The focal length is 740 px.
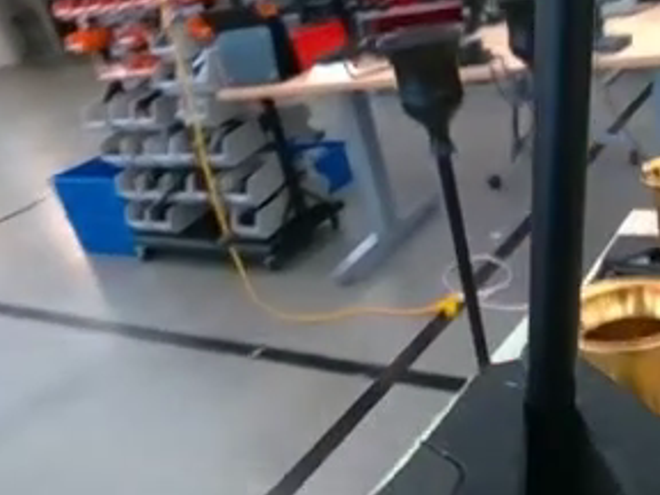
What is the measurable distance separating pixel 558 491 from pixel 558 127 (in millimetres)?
42

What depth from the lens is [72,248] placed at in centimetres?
413.3

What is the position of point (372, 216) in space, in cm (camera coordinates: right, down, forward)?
(18.8, -12.8, 313.7)

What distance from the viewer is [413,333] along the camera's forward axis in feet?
8.013

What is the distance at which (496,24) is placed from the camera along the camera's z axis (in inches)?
109.50

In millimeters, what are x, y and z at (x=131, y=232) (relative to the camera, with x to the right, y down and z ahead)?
(-897, -66, 3699)

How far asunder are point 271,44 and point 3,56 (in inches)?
192.79

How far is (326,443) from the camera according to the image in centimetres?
206.3

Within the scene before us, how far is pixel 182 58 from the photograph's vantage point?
9.319 feet

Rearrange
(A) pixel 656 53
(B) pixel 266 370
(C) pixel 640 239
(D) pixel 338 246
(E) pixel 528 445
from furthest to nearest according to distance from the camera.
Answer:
(D) pixel 338 246 > (B) pixel 266 370 > (A) pixel 656 53 > (C) pixel 640 239 > (E) pixel 528 445

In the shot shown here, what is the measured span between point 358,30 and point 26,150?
363.0cm

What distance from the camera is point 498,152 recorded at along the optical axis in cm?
374.5

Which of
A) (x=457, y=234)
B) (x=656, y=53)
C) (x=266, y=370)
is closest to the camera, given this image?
(x=457, y=234)

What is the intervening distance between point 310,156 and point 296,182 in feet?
0.738

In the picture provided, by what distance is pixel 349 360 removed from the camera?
241.1cm

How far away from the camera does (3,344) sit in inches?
129.63

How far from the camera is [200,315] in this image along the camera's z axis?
3022 millimetres

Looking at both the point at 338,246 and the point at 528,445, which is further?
the point at 338,246

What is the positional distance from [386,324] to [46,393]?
4.017ft

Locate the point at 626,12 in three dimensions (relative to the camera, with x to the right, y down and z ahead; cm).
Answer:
(96.1, -76.9, 229.5)

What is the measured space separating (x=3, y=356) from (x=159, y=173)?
3.151 feet

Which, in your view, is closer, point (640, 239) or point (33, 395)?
point (640, 239)

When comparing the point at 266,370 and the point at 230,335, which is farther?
the point at 230,335
